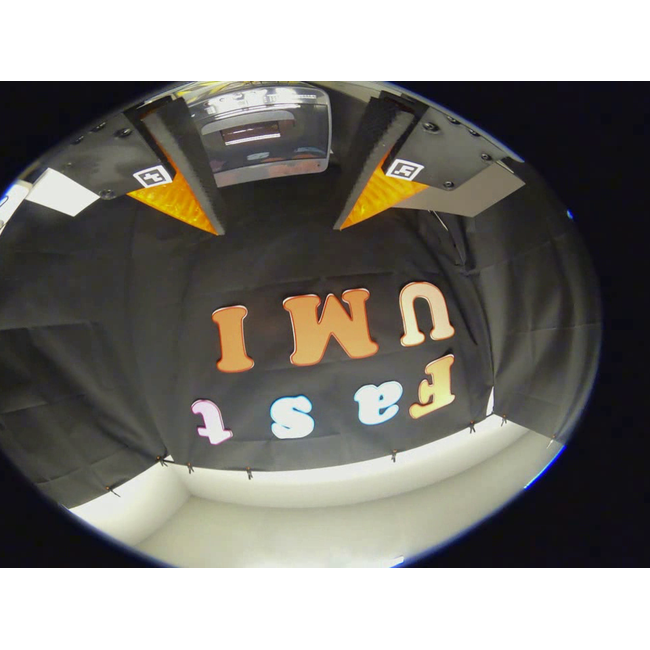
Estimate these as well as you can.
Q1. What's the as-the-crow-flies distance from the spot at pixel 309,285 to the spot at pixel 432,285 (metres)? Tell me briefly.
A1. 0.593 m

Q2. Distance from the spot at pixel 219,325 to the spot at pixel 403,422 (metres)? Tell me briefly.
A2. approx 1.051 m

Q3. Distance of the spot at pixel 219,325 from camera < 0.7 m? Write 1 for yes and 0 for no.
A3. 0

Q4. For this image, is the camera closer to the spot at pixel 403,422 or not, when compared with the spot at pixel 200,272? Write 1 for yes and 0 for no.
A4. 0

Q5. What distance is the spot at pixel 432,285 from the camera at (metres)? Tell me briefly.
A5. Depth: 0.944 m.

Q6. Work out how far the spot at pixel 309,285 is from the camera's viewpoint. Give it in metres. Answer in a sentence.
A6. The spot at pixel 309,285 sits about 0.890 m away.

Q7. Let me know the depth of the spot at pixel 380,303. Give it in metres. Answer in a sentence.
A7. I'd estimate 0.921 m.

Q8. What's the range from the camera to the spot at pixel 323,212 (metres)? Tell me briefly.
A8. Close to 0.885 m.

